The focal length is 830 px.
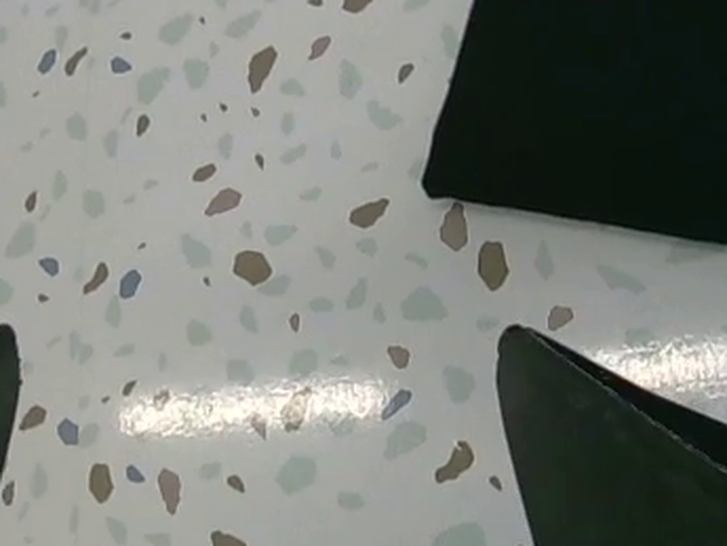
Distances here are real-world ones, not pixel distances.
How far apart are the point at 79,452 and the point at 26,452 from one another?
35 mm

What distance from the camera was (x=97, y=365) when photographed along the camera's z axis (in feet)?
1.345

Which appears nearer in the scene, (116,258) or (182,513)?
(182,513)

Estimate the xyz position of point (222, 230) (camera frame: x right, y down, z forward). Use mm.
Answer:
(-69, -20, 399)

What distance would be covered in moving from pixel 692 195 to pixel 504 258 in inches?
2.89

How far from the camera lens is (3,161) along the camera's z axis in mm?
465

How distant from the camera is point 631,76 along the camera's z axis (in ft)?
1.063

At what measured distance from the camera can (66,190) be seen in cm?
44.1

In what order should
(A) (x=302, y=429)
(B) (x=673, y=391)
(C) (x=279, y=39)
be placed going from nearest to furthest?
(B) (x=673, y=391) < (A) (x=302, y=429) < (C) (x=279, y=39)

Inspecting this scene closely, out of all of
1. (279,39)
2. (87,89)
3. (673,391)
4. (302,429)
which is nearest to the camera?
(673,391)

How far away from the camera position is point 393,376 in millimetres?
354

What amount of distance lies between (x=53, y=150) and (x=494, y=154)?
25.7cm

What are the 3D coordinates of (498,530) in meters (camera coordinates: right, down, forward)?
(0.050, 0.098, 0.326)

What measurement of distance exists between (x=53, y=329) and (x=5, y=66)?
0.574 feet

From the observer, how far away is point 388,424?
0.350 meters

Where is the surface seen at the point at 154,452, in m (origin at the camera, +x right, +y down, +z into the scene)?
(-0.099, 0.085, 0.387)

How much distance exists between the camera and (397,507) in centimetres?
34.2

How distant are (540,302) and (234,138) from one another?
6.67 inches

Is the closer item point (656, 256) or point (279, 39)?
point (656, 256)

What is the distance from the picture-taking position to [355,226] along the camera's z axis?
0.374m

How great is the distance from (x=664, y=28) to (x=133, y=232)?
0.260 metres

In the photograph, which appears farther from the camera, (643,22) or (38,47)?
(38,47)

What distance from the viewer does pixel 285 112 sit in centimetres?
40.0
